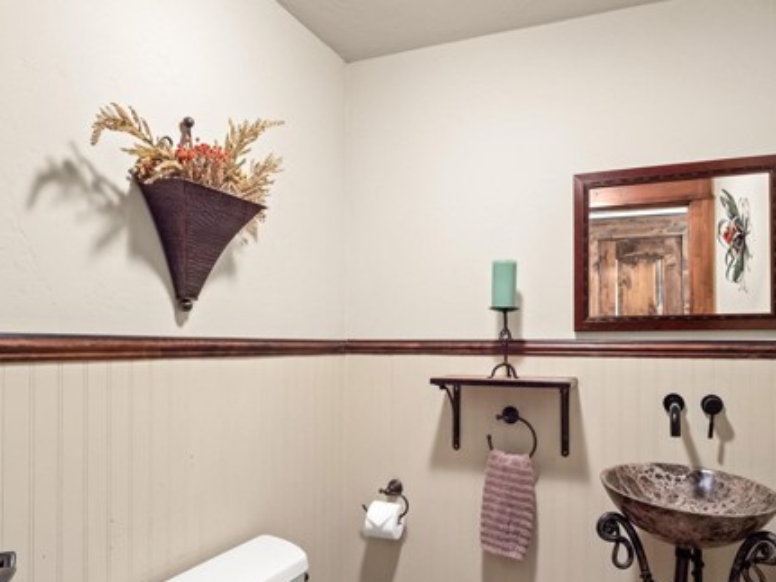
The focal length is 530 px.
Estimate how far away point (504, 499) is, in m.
1.74
